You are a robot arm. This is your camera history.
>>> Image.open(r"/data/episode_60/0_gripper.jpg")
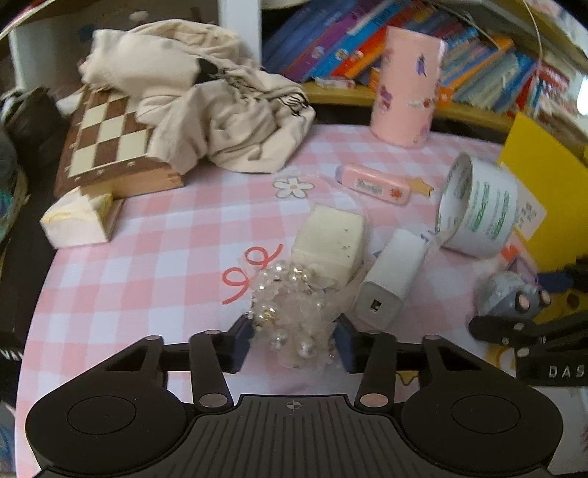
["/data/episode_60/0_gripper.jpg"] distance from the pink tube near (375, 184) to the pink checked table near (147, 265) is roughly 0.217 m
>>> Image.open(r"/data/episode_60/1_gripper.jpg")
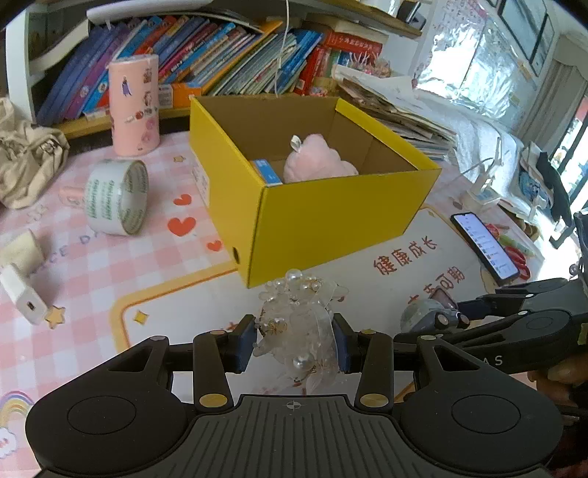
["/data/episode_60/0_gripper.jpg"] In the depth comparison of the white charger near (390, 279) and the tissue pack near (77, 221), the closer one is the white charger.
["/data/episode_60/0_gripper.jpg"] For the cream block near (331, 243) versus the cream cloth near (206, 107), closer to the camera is the cream block.
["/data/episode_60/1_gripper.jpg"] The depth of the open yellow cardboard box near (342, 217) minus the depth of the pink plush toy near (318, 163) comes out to -0.071 m.
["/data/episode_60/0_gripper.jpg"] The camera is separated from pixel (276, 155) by 0.288 m.
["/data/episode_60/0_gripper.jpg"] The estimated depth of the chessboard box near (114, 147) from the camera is 0.218 m.
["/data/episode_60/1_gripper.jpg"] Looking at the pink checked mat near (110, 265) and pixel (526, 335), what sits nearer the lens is pixel (526, 335).
